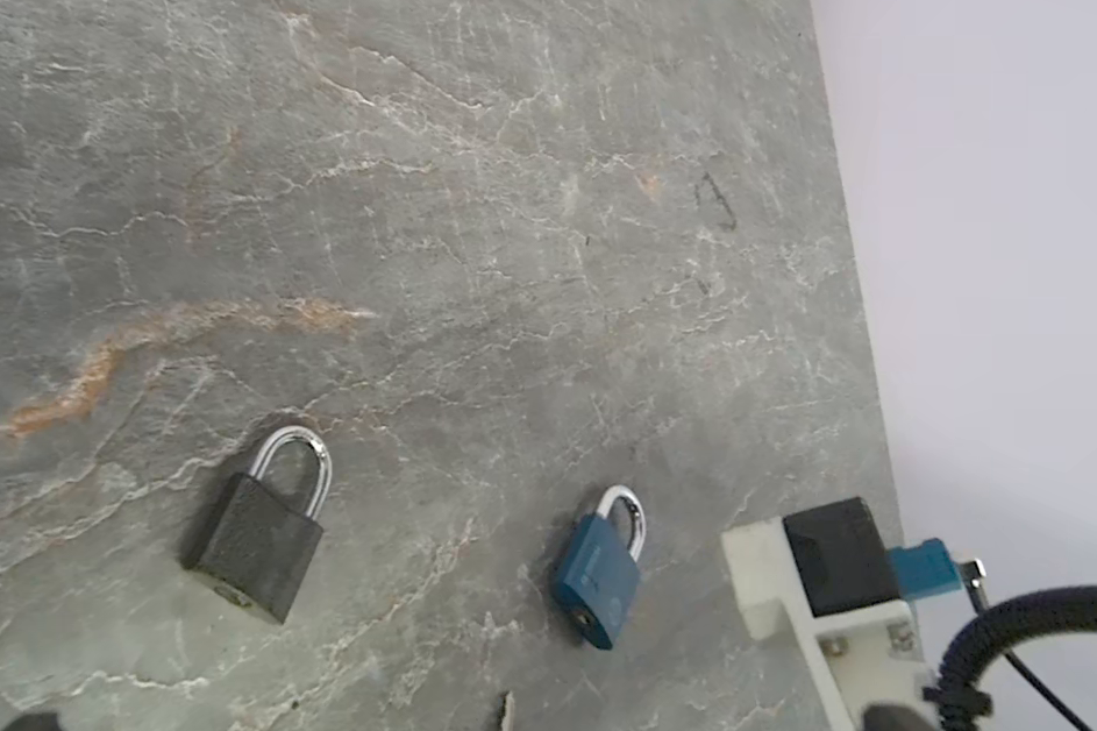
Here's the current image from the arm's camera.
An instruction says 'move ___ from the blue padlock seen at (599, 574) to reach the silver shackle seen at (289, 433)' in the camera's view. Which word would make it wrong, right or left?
Right

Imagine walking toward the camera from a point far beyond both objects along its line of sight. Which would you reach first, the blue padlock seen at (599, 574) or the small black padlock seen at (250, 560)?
The blue padlock

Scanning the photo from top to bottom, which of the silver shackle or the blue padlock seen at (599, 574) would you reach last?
The blue padlock

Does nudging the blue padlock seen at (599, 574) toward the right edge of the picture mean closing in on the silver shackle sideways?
No

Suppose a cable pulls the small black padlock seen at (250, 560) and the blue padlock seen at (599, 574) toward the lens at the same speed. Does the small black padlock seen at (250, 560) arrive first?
Yes

